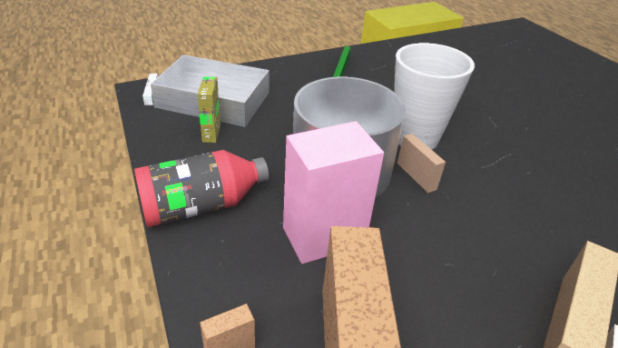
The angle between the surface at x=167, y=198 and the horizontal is 60°.
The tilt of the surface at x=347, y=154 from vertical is 90°.
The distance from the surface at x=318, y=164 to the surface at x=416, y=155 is 21.9 centimeters.
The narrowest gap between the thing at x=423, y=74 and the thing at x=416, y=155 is 2.1 centimeters.
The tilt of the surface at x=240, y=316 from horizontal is 0°.
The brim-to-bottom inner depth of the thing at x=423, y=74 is 12.3 centimeters.
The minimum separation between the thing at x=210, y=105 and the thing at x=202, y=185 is 8.3 centimeters.
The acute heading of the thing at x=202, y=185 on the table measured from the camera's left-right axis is 24°.
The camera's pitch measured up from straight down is 49°.
